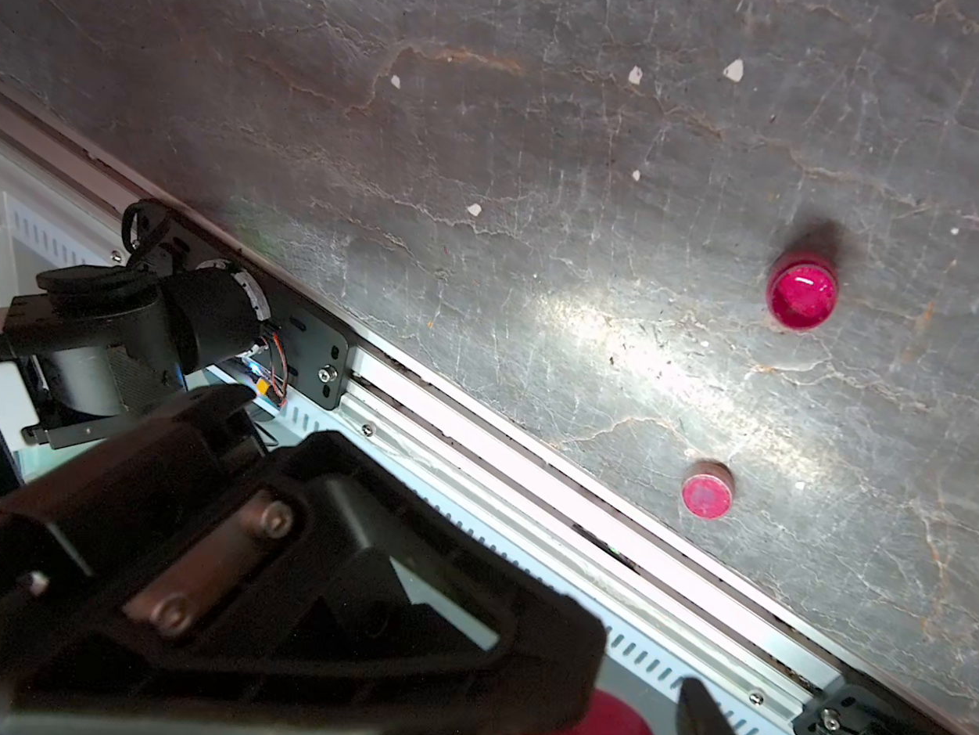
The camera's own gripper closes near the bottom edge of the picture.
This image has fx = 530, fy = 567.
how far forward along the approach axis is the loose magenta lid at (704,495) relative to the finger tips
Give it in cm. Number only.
21.7
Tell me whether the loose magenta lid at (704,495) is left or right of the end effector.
right
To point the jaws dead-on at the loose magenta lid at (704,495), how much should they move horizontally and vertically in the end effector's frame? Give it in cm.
8.6 to the right; 10.5 down
